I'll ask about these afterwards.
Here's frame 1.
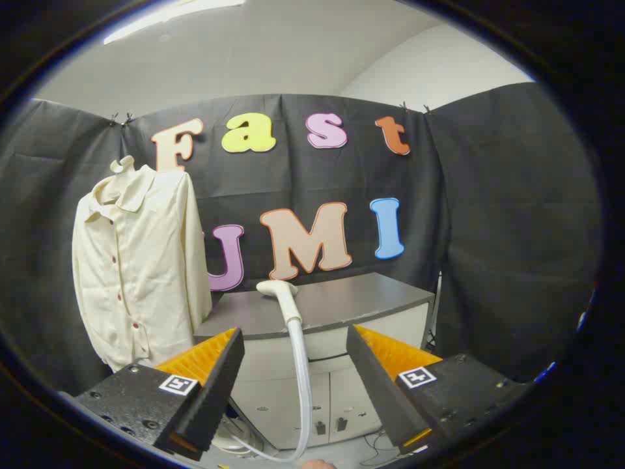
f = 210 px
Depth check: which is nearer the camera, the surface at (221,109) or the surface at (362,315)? surface at (362,315)
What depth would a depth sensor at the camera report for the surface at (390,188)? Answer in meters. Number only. 0.922
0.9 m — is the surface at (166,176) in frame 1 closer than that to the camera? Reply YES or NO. YES
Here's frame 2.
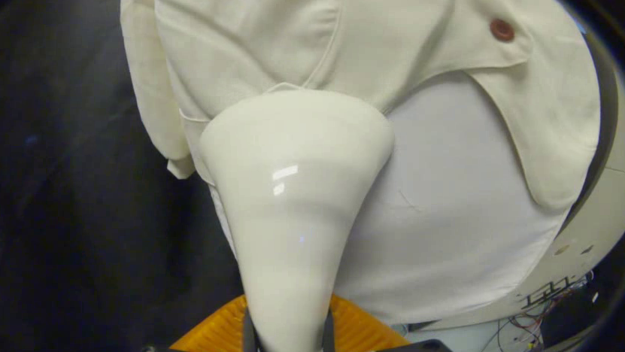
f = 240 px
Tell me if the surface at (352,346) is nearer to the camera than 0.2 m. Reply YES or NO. YES
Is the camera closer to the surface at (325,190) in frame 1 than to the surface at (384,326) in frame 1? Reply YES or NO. NO
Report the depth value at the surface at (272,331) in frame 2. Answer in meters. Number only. 0.089
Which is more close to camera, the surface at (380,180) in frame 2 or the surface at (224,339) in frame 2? surface at (224,339) in frame 2
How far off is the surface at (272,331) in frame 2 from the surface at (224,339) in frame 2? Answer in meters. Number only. 0.023
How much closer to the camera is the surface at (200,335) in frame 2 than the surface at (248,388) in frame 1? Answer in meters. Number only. 0.239
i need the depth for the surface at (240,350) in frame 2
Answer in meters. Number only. 0.070
